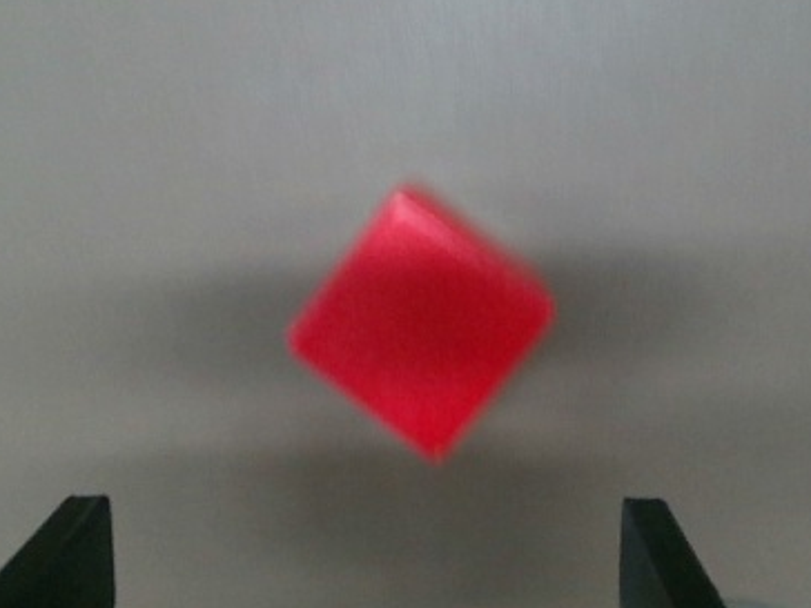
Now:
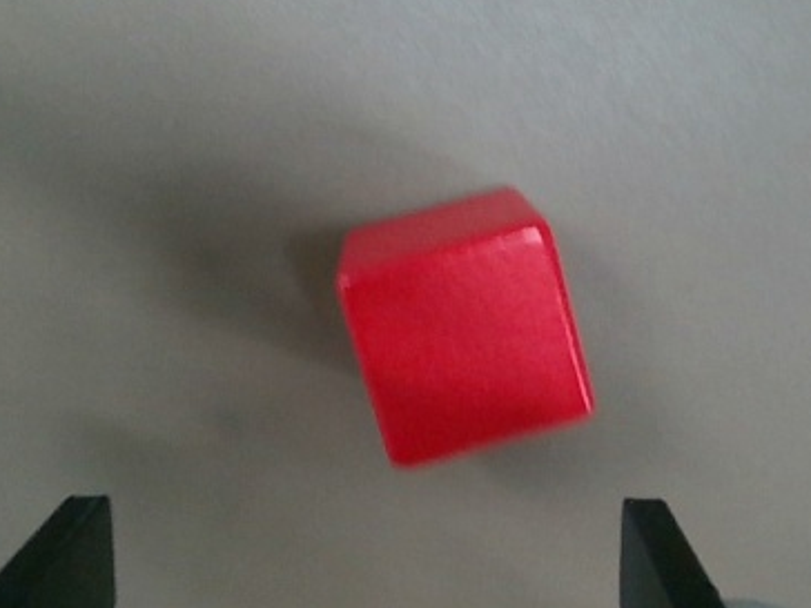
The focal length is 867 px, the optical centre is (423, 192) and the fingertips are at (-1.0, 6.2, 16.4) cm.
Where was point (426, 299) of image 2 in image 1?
[358, 310]
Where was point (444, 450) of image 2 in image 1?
[461, 419]
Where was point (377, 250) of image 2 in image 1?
[312, 299]
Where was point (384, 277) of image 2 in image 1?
[316, 314]
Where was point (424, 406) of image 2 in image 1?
[412, 393]
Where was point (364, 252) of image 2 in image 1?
[305, 307]
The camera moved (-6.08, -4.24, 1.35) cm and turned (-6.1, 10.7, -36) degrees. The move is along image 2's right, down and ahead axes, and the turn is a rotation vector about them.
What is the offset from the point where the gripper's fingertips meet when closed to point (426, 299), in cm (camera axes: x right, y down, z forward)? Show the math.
In image 1: (358, 310)
Lens distortion: small
With the camera's turn undone = (358, 310) rotated by (6.1, -10.7, 36) degrees = (171, 112)
Parallax in x = 171 − 426 = -255 px
Pixels from centre = 171 − 423 = -252 px
Depth = (focal length × move right − pixels from centre × move ahead) ÷ parallax = (867 × (-6.08) − (-252) × 1.35) ÷ (-255) = (-5271.36 − (-340.2)) ÷ (-255) = -4931.16 ÷ (-255) = 19.3 cm
Right of the camera = (x − centre x) × depth ÷ focal length = (426 − 423) × 19.3 ÷ 867 = 0.1 cm
Down from the camera = (y − centre y) × depth ÷ focal length = (299 − 192) × 19.3 ÷ 867 = 2.4 cm
Offset = (right, down, depth) − fingertips = (0.1, 2.4, 19.3) − (-1.0, 6.2, 16.4) = (1.1, -3.8, 2.9) cm
Would closing now pinch that exact spot? no
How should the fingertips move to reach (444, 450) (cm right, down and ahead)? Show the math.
In image 1: (461, 419)
Lens distortion: small
With the camera's turn undone = (461, 419) rotated by (6.1, -10.7, 36) degrees = (196, 262)
Parallax in x = 196 − 444 = -248 px
Pixels from centre = 196 − 423 = -227 px
Depth = (focal length × move right − pixels from centre × move ahead) ÷ parallax = (867 × (-6.08) − (-227) × 1.35) ÷ (-248) = (-5271.36 − (-306.45)) ÷ (-248) = -4964.91 ÷ (-248) = 20.0 cm
Right of the camera = (x − centre x) × depth ÷ focal length = (444 − 423) × 20.0 ÷ 867 = 0.5 cm
Down from the camera = (y − centre y) × depth ÷ focal length = (450 − 192) × 20.0 ÷ 867 = 6.0 cm
Offset = (right, down, depth) − fingertips = (0.5, 6.0, 20.0) − (-1.0, 6.2, 16.4) = (1.5, -0.2, 3.6) cm
Would closing now pinch that exact spot? no
